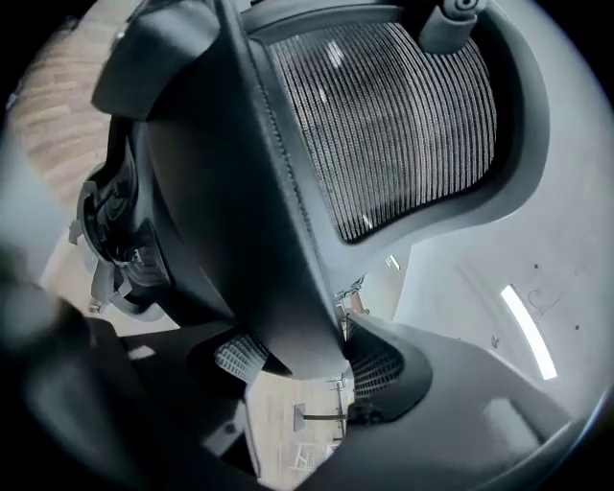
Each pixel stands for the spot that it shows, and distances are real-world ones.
Based on this photo, what's the distance between point <423, 250> and point <420, 320>? No need to be exact. Tell me briefly. -> Straight line: 9 ft.
In this image, is point <416, 267> over 10 ft away from the camera? Yes or no? -> no
How far does the camera sit from point <420, 320>? No need to be exact. Tell me briefly. -> Point <420, 320> sits about 11 ft away.
Tell me the distance between the camera and point <423, 256>. No need to be exact. Tell me briefly. -> About 7 ft.
